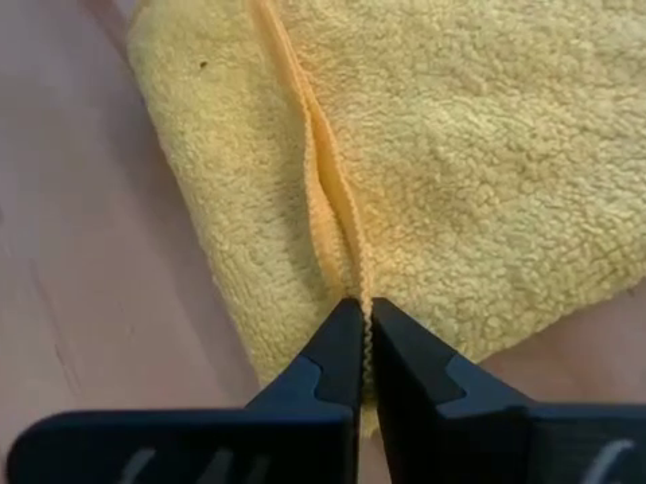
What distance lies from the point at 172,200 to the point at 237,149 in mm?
33

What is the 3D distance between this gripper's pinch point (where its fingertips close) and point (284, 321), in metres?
0.026

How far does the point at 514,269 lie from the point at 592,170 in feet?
0.116

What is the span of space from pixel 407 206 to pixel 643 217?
59 millimetres

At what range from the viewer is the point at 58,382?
160 millimetres

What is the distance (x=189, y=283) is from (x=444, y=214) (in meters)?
0.086

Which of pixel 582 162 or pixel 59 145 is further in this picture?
pixel 59 145

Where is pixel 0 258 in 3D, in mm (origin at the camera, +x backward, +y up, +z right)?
(-185, -7, -138)

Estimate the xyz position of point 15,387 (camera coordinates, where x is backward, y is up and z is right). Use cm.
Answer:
(-16.7, -5.6, -11.9)

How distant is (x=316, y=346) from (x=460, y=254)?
5.6 cm

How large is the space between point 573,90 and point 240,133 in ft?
0.338

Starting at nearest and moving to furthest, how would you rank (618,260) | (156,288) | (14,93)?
(618,260), (156,288), (14,93)

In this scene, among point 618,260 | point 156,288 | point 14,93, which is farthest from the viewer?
point 14,93

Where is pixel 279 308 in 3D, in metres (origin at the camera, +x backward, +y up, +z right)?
(-0.125, -0.019, -0.012)

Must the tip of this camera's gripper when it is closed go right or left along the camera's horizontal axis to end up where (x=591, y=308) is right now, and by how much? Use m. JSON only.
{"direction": "right", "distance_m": 0.058}

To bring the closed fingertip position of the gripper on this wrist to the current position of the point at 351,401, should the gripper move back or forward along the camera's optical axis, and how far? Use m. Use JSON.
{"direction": "back", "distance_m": 0.049}

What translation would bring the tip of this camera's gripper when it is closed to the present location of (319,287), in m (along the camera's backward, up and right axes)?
(-0.015, 0.006, -0.012)

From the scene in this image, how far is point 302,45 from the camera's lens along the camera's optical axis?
151 millimetres

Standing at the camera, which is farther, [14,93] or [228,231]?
[14,93]

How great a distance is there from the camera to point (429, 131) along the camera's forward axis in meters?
0.129

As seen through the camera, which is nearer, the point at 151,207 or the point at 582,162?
the point at 582,162

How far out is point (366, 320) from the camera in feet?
0.307

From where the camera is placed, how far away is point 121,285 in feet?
0.519

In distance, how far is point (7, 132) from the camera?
7.90 inches

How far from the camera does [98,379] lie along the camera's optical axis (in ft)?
0.503

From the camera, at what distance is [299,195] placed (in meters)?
0.134

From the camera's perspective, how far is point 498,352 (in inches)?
4.56
